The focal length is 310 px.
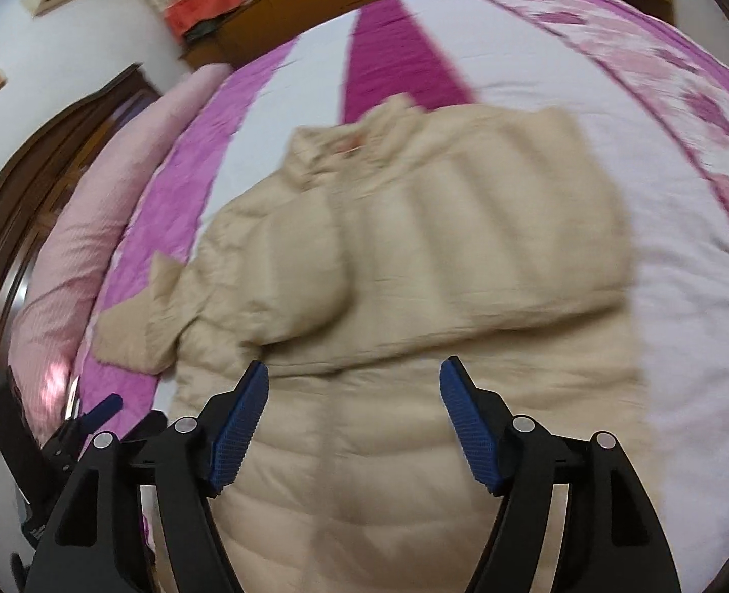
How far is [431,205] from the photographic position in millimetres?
210

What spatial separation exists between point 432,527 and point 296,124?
1.774 feet

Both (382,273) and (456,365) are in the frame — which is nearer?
(456,365)

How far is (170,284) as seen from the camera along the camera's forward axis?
339 millimetres

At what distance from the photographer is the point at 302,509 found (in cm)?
17.0

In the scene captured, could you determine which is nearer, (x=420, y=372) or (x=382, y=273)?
(x=420, y=372)

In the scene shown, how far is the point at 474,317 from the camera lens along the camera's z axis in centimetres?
16.4

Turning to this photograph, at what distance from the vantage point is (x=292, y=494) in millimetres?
178

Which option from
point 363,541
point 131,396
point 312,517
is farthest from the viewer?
point 131,396

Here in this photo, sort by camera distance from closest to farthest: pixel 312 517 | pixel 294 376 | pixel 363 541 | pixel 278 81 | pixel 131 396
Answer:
pixel 363 541, pixel 312 517, pixel 294 376, pixel 131 396, pixel 278 81

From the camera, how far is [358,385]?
0.20 meters

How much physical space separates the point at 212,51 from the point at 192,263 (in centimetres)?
210.6

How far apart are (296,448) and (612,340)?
0.22 metres

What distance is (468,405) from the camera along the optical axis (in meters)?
0.09

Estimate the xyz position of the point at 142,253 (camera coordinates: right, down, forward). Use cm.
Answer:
(-48.1, -9.1, 53.8)

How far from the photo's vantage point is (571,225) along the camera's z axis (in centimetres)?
15.4

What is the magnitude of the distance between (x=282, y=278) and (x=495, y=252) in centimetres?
13.9

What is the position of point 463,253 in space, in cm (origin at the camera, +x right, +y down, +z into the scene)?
(6.2, -2.7, 18.4)

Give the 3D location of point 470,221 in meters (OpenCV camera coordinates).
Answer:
(0.069, -0.048, 0.188)

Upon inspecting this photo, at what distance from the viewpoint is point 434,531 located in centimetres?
13.1

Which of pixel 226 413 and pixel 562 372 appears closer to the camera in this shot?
pixel 226 413

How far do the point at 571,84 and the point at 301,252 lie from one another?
1.199 ft

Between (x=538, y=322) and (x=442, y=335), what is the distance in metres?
0.06
